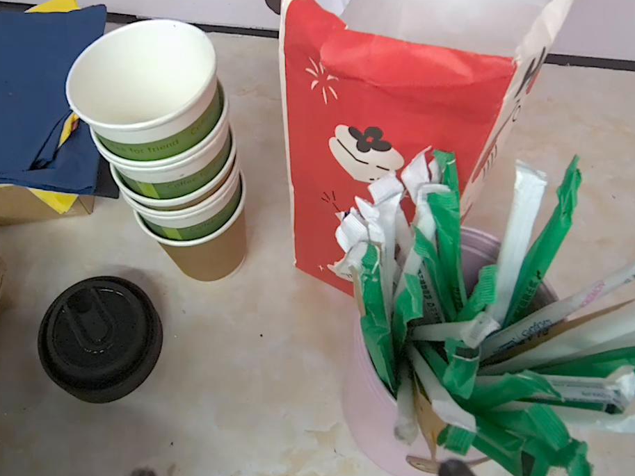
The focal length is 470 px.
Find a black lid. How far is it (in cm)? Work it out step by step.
Pixel: (102, 321)
Edge pixels: (56, 299), (146, 377)
Span in the image = sqrt((146 - 56)**2 + (377 - 299)**2) = 119 px
Physical span ~ 8.9 cm
Distance = focal length * physical span / span in the image = 470 * 8.9 / 119 = 35.2 cm
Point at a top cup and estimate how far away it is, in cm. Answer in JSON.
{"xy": [144, 92], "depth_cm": 31.3}
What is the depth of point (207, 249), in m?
0.36
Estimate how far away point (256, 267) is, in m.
0.43
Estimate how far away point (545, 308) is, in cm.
23.0
